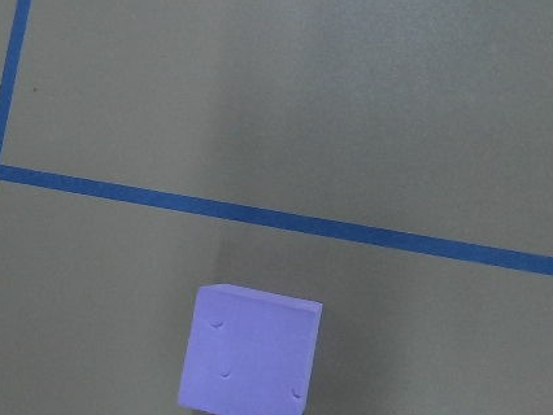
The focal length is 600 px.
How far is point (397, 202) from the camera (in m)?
0.344
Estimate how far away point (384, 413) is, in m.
0.338
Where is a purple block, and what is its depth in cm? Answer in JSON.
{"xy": [248, 362], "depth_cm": 29.4}
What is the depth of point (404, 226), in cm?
34.3
